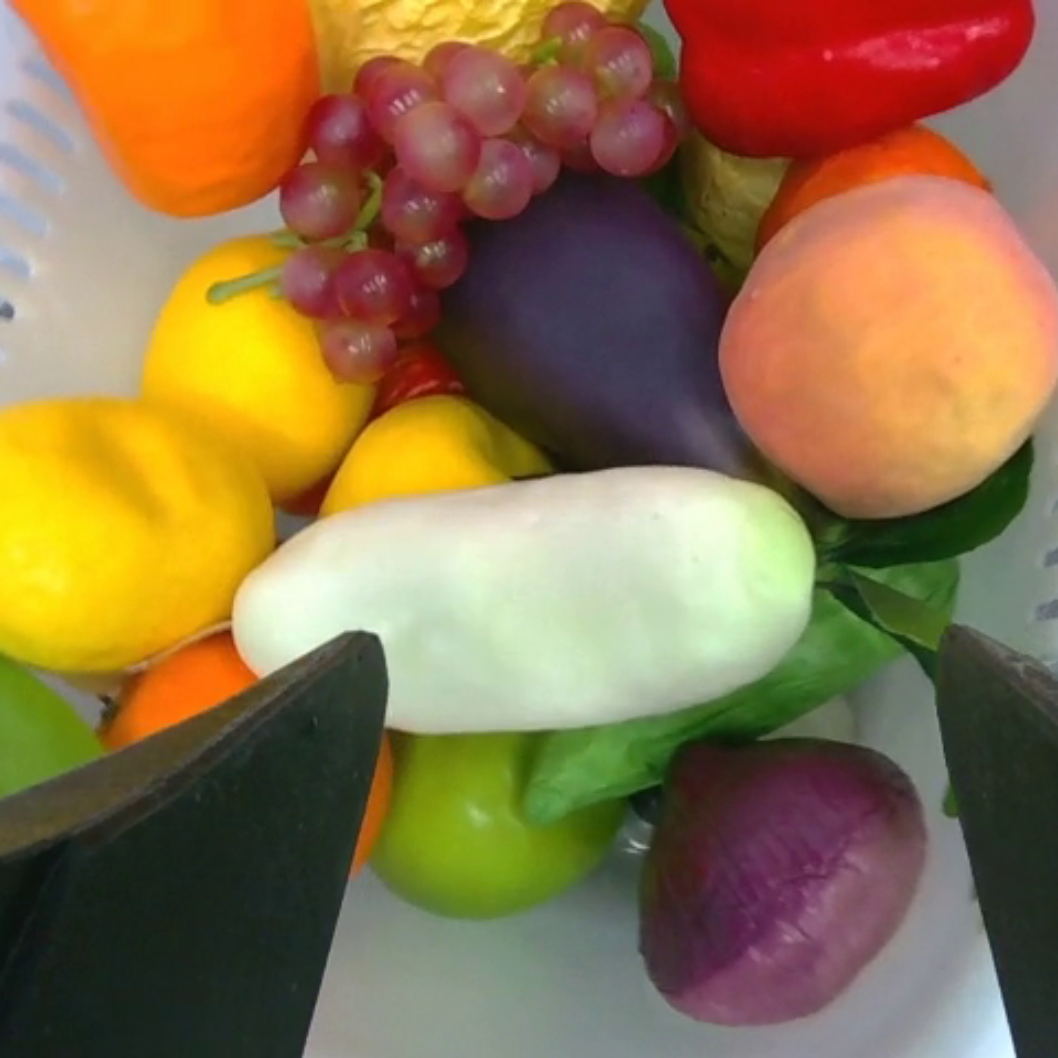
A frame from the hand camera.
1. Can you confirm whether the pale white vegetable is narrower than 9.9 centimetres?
Yes
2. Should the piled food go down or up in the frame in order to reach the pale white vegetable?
down
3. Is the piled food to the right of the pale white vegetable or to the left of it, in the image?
right
